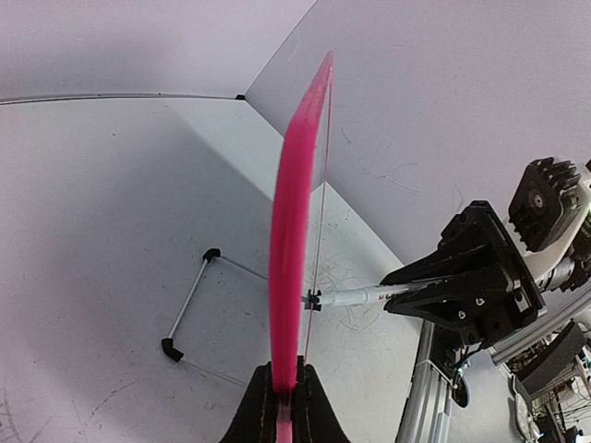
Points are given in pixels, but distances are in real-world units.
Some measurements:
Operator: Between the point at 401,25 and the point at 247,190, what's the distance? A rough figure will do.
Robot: 0.55 meters.
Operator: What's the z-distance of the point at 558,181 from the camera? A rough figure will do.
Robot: 0.12 meters.
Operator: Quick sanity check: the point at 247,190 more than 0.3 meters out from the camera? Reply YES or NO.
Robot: YES.
